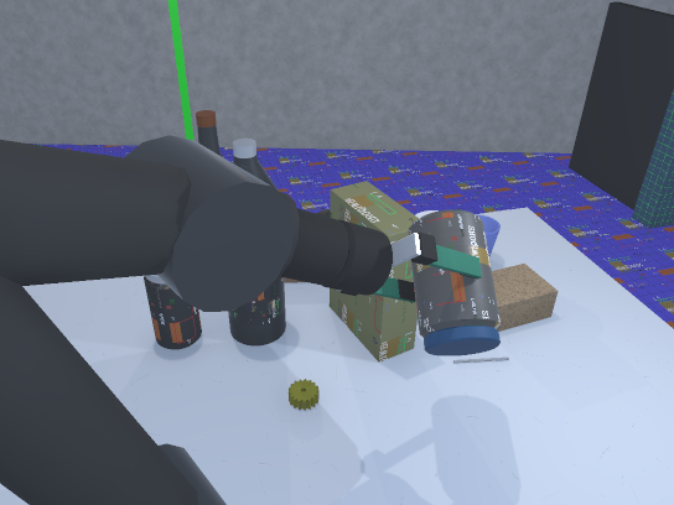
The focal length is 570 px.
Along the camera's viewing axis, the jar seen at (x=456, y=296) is 59 cm out.
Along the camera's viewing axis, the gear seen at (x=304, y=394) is 77 cm out.
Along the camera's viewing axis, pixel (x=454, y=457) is 71 cm out.
